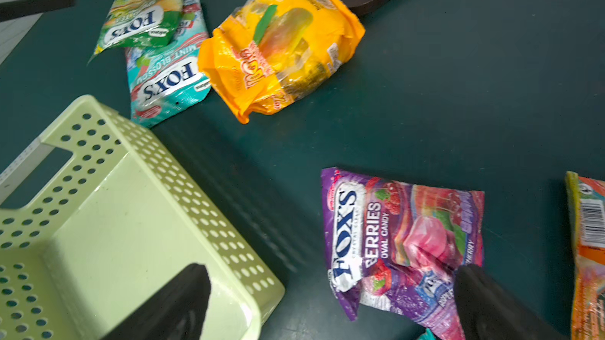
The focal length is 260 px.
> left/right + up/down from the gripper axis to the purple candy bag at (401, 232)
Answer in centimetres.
Right 6.2 centimetres, down 8.0 centimetres
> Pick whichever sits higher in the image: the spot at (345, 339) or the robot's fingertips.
The robot's fingertips
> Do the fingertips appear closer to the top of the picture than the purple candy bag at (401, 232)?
No
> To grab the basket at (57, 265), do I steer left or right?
Left
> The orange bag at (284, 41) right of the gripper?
No
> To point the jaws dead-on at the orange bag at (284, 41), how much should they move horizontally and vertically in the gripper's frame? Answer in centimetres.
Left 4.9 centimetres, up 4.7 centimetres
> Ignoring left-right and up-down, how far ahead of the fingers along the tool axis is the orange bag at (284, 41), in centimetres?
About 23.3 centimetres
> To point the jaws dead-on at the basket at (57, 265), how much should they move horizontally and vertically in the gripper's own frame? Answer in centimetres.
Left 33.3 centimetres, down 18.8 centimetres
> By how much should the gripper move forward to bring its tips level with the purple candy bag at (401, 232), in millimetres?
About 100 millimetres
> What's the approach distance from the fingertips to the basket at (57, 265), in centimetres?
About 14.9 centimetres
